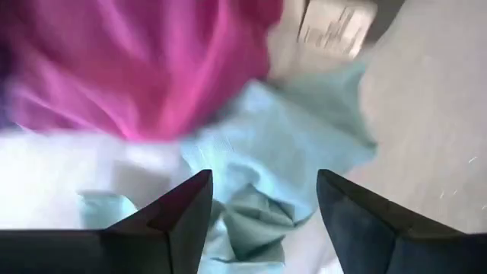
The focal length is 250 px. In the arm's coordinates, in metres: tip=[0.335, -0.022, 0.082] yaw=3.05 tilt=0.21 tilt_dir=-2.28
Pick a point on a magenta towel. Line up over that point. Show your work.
Magenta towel: pixel (152, 68)
Spot straight below the gripper: (249, 151)
Error right in the picture ≈ -0.056 m
Error up in the picture ≈ 0.052 m
Picture right, in the arm's axes = (cos(yaw), sin(yaw)) = (cos(3.05), sin(3.05)) = (-0.996, 0.091)
Picture up, in the arm's axes = (-sin(yaw), cos(yaw)) = (-0.091, -0.996)
Move = error right × picture right + error up × picture up = -0.056 × (-0.996, 0.091) + 0.052 × (-0.091, -0.996) = (0.051, -0.057) m
Target = tip + move = (0.335, -0.022) + (0.051, -0.057) = (0.386, -0.079) m
Distance to move = √(0.051² + (-0.057)²) = 0.076 m
Lined up before the move (within 0.02 m)? 0.076 ≥ 0.02, so no
